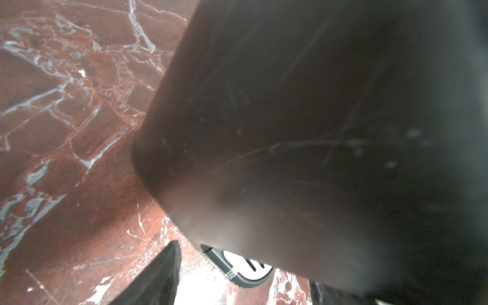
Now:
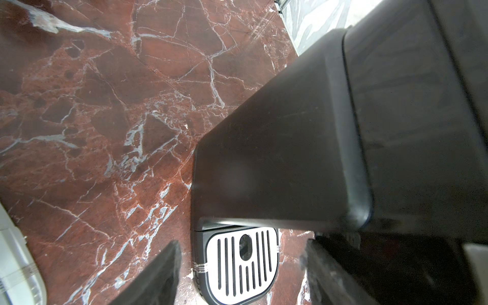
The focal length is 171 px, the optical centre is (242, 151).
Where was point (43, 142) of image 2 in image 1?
out of view
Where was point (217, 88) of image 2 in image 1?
[142, 23]
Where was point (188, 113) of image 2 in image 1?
[85, 54]
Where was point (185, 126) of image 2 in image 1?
[81, 72]
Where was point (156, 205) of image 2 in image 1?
[18, 197]
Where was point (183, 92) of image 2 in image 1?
[75, 20]
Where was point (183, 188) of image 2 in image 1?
[78, 168]
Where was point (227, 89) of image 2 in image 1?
[158, 27]
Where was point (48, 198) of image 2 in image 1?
out of view
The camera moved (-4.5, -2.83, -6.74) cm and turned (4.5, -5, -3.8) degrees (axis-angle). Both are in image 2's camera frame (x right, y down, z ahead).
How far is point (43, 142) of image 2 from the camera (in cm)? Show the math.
Same point in image 1: out of view, so can't triangulate
Depth by eye ≈ 15.5 cm
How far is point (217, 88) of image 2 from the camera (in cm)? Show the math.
Same point in image 1: (142, 23)
Lens distortion: small, but non-square pixels can throw off triangulation
Depth by eye ≈ 27.5 cm
